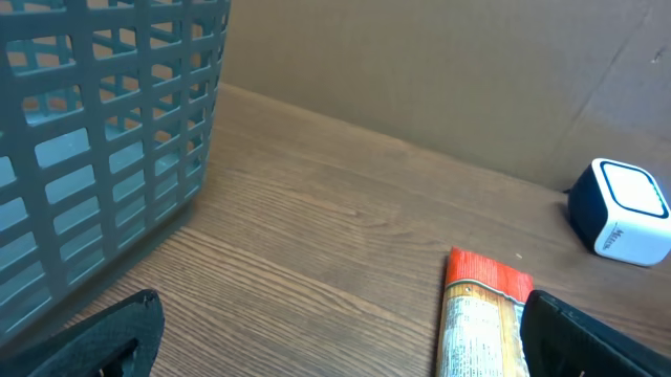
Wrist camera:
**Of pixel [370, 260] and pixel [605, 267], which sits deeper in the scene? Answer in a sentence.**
Pixel [605, 267], it's more distant.

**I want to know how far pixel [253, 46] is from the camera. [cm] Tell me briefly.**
Around 62.7 cm.

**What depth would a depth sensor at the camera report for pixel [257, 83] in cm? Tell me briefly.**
Maybe 65.9 cm.

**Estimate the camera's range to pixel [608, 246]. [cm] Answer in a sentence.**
The camera is 42.4 cm from pixel [608, 246].

